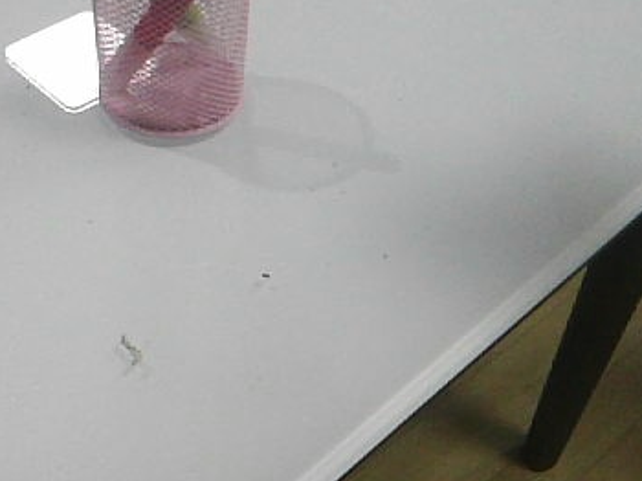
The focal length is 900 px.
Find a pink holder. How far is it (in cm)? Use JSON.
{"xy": [167, 10], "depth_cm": 41.5}
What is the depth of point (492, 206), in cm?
45.1
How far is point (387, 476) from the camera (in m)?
1.167
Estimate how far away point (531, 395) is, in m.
1.252
